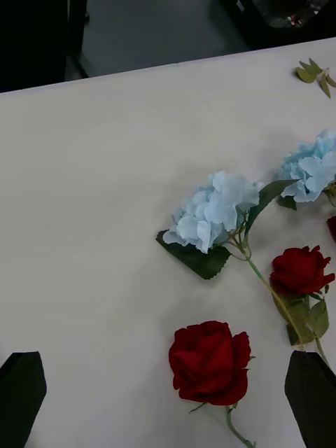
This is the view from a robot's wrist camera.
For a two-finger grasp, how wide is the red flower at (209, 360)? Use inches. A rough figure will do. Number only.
3

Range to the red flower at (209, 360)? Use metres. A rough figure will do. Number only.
0.27

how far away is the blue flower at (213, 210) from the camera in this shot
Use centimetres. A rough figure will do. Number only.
30

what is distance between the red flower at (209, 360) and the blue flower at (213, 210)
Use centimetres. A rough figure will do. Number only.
16

